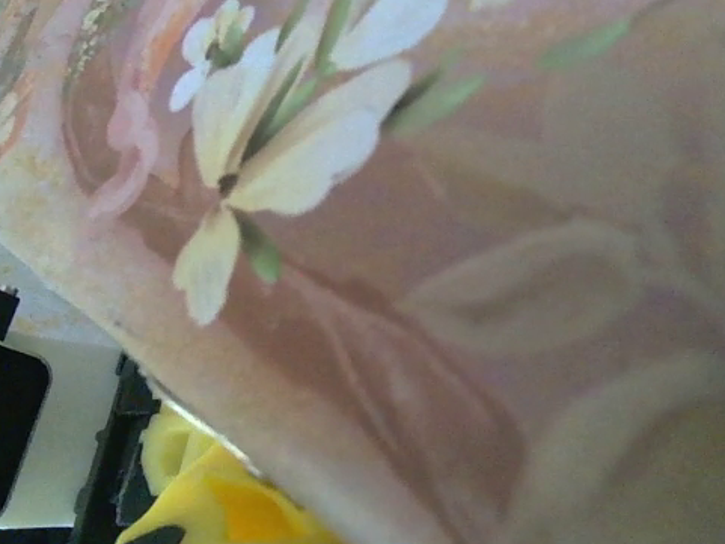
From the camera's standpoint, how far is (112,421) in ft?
0.526

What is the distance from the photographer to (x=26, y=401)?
151 mm

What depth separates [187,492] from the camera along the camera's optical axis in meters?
0.074

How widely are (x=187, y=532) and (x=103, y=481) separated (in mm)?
103

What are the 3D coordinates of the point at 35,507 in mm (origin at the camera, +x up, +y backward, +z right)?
(-58, -153, -81)

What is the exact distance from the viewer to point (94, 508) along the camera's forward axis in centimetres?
15.2

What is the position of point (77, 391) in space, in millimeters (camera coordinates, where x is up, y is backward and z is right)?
(-31, -161, -75)

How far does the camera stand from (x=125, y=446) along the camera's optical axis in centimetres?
15.9

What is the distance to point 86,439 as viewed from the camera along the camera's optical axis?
16.1 cm

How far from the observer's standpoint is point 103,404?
16.5cm

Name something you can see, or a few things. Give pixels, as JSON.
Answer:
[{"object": "white flower", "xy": [281, 136]}]

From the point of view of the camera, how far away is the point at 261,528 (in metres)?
0.069
